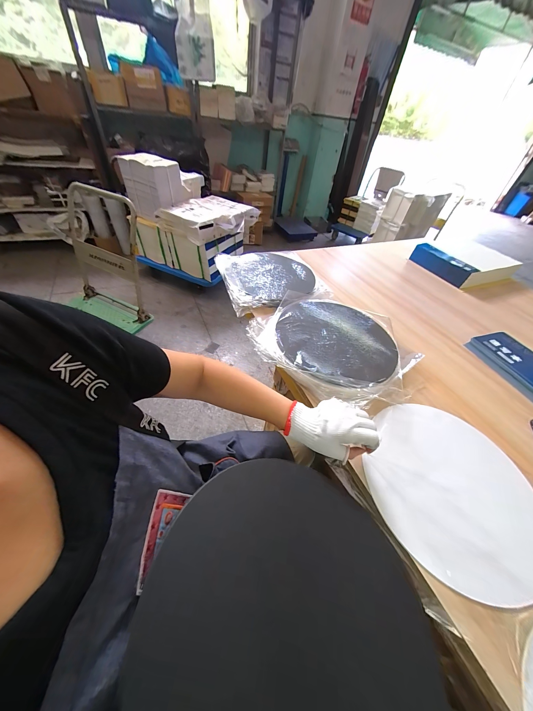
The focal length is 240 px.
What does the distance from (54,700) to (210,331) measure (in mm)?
1719

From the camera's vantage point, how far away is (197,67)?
179.4 centimetres

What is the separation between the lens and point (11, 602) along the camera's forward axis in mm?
138

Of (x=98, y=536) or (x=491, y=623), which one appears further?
(x=491, y=623)

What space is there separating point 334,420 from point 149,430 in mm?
266

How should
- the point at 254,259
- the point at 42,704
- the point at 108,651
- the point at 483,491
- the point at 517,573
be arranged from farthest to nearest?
the point at 254,259 > the point at 483,491 > the point at 517,573 > the point at 108,651 > the point at 42,704

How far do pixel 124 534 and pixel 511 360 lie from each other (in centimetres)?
87.2

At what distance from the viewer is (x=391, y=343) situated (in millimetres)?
607

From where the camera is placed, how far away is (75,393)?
0.21m

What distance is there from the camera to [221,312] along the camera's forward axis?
192.3 centimetres

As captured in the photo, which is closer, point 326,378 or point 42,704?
point 42,704

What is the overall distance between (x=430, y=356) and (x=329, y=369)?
0.32m

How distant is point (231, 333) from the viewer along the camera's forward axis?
1.79m

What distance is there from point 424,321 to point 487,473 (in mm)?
454

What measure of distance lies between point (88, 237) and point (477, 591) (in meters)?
3.01

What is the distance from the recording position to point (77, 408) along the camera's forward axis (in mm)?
204

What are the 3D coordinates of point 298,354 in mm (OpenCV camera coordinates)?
(74, -3, 540)

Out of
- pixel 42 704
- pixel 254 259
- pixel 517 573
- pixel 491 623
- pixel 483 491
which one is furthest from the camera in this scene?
pixel 254 259

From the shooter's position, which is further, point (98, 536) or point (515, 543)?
point (515, 543)

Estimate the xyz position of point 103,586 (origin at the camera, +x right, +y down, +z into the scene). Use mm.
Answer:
(-128, 182, 186)

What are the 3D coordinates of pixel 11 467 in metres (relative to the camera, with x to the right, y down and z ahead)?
(-0.165, 0.072, 0.153)

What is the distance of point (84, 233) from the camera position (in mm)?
2143

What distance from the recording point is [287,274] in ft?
2.61
